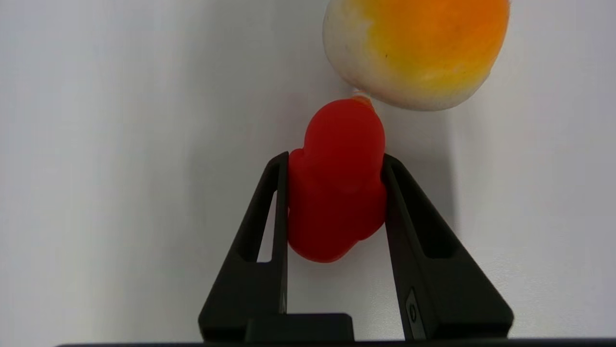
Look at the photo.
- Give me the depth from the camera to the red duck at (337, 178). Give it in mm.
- That's 94 mm.
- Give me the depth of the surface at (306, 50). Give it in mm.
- That's 137 mm.
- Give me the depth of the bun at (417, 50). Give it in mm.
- That's 95 mm.
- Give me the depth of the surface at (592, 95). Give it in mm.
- That's 124 mm.
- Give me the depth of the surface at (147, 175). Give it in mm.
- That's 140 mm.
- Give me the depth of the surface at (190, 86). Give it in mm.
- That's 141 mm.
